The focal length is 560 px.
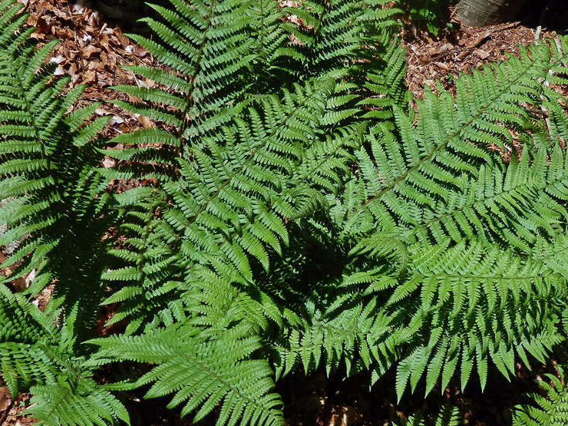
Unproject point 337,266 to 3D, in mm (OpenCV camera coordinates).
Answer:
(262, 260, 2729)

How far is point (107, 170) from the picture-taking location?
2.43 meters

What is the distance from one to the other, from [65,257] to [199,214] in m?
0.57

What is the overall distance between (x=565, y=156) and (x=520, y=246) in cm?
77

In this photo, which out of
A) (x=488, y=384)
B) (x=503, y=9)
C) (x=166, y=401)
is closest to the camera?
(x=166, y=401)

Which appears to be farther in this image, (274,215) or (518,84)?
(518,84)

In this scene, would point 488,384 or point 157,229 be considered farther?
point 488,384

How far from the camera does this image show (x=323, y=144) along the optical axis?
2.52 m

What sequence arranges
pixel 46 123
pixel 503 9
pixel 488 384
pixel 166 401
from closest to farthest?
1. pixel 46 123
2. pixel 166 401
3. pixel 488 384
4. pixel 503 9

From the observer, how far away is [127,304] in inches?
96.9

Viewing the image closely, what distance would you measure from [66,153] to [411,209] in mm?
1545

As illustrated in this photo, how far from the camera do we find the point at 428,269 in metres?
2.21

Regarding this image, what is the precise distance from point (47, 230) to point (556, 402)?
8.23 ft

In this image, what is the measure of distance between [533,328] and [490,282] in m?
0.55

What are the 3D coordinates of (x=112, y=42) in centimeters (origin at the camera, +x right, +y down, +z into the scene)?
(-111, -111, 361)

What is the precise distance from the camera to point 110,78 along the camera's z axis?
3.48 meters

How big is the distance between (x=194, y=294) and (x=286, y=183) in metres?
0.60

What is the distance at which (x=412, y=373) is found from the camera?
250cm

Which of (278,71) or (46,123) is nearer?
(46,123)

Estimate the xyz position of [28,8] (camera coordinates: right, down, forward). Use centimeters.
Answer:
(-154, -124, 338)

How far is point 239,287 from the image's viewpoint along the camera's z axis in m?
2.53

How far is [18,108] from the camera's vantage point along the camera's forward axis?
224 centimetres

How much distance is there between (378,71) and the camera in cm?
304
